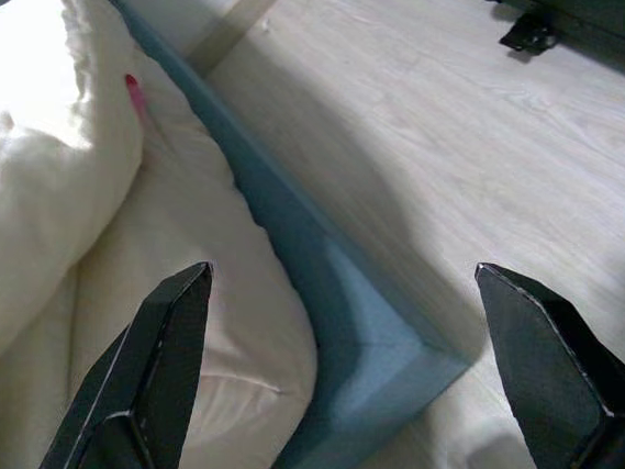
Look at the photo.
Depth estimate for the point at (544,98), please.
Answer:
63.3cm
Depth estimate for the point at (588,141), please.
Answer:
58.3cm
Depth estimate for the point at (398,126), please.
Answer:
73.3cm
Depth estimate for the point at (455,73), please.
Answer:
72.3cm
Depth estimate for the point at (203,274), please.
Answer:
11.0cm
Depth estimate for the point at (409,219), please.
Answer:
65.2cm
